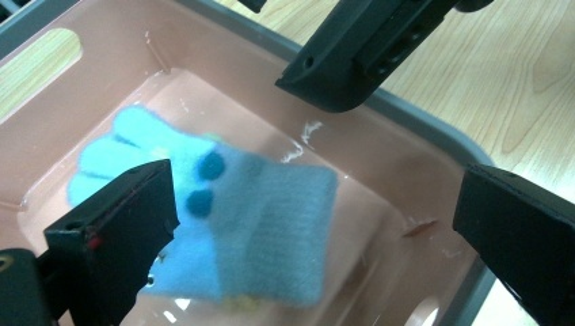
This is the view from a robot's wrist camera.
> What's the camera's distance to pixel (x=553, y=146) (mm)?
197 mm
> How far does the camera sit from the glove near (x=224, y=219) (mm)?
131 mm
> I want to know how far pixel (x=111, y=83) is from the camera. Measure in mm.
232 mm
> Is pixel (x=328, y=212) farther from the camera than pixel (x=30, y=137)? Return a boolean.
false
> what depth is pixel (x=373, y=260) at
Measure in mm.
178 mm
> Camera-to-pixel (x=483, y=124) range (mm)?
209 mm
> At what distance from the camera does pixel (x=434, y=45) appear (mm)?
240 mm
